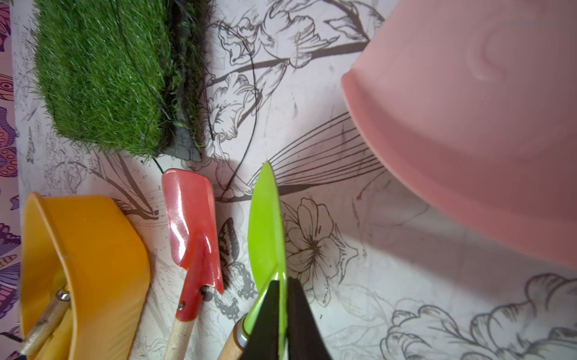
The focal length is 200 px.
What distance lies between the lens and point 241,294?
15.7cm

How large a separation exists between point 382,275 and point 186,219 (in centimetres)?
14.7

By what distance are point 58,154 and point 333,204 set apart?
495 millimetres

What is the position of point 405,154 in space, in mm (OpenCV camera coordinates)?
(58, -10, 95)

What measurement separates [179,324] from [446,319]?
0.183m

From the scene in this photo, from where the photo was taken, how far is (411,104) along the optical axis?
9.4 centimetres

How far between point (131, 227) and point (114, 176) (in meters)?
0.072

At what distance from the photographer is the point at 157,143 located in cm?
16.1

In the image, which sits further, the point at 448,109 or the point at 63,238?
the point at 63,238

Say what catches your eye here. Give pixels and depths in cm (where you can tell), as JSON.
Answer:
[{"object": "table", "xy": [343, 218], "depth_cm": 11.4}, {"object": "green shovel", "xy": [265, 224]}]

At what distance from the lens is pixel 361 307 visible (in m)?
0.112

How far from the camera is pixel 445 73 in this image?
0.285 feet

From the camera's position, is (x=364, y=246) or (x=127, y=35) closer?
(x=364, y=246)

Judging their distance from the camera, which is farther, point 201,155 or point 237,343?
point 201,155

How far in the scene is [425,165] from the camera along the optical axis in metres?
0.092

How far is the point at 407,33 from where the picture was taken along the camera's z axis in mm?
93

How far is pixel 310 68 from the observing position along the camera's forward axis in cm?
11.9

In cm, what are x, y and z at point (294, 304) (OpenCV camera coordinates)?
(0.4, 4.2, 7.2)
